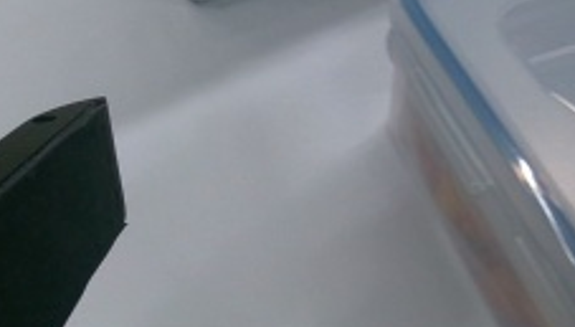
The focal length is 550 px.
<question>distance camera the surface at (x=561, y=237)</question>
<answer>112 millimetres.</answer>
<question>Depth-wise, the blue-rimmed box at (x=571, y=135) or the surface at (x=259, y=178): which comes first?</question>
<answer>The blue-rimmed box at (x=571, y=135).</answer>
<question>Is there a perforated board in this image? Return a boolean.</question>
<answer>False</answer>
